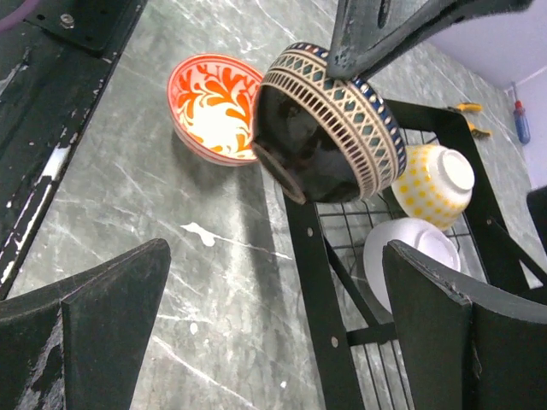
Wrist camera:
(1) How far apart, point to point, are the spot at pixel (142, 91) and the spot at pixel (284, 129), in centimeters? Round it. Don't use digits.
Solution: twenty-two centimetres
(2) How far is the spot at pixel (480, 213) from the spot at pixel (164, 298), in centimeters? Round it. Don't use digits.
Solution: forty centimetres
(3) The spot at pixel (164, 298) or the spot at pixel (480, 213): which one is nearer the camera?
Solution: the spot at pixel (164, 298)
(4) Which one is closer to the lens, the spot at pixel (485, 48) or the spot at pixel (208, 186), in this image?
Solution: the spot at pixel (208, 186)
(5) Range to the spot at pixel (284, 129), in centimeters? Round it. Don't use digits.
Solution: twenty-one centimetres
